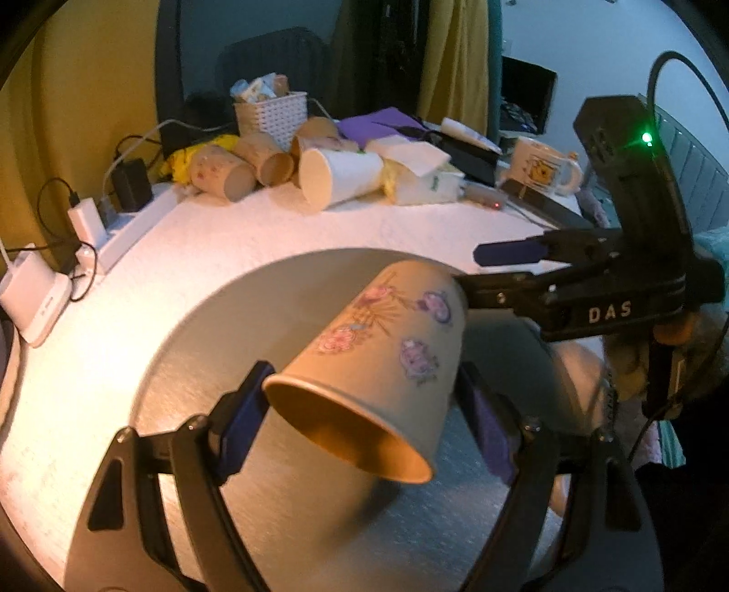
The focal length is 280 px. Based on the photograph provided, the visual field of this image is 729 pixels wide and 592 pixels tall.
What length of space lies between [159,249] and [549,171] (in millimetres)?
562

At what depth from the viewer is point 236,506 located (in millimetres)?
104

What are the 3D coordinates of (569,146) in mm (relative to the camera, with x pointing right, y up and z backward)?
(1444, 1038, -1336)

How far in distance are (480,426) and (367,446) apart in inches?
2.10

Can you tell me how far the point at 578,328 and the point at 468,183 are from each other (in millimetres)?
288

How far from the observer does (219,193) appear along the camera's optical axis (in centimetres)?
30.6

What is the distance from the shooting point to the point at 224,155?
30.1cm

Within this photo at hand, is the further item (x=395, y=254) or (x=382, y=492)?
(x=395, y=254)

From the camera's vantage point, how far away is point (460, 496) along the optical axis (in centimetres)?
11.5

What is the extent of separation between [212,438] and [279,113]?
446 millimetres

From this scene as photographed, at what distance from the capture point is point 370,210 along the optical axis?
310 millimetres

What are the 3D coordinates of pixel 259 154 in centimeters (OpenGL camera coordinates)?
(-13.6, 18.6, -31.8)

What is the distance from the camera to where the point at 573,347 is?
0.19 m

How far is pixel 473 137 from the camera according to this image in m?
0.42

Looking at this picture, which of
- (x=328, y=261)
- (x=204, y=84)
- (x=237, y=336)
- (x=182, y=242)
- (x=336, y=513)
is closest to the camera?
(x=336, y=513)

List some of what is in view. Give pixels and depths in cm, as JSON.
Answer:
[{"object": "round grey mat", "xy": [219, 328], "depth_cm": 18.5}, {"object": "printed paper cup", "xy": [378, 360], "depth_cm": 8.1}]

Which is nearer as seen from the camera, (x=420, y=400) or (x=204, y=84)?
(x=420, y=400)

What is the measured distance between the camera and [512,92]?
3.793 ft
